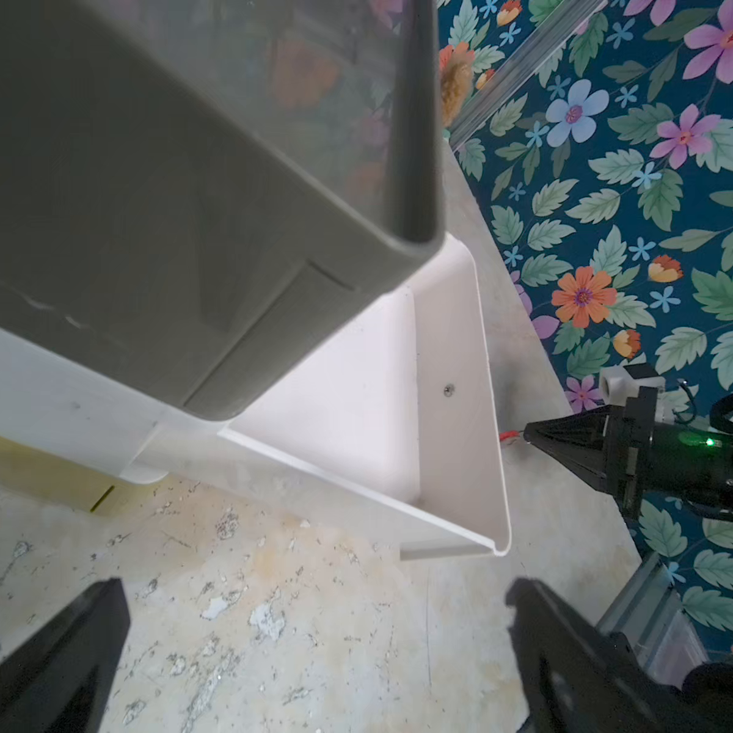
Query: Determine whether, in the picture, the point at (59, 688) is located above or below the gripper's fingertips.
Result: The point at (59, 688) appears below the gripper's fingertips in the picture.
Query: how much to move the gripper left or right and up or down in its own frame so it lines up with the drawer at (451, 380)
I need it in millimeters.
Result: To center the drawer at (451, 380) on the tool axis, the gripper moves 85 mm right and 43 mm down.
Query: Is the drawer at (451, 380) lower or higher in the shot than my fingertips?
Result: The drawer at (451, 380) is higher in the shot.
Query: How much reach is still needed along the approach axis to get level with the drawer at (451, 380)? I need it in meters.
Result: The axial distance from the jaws to the drawer at (451, 380) is 0.180 m.
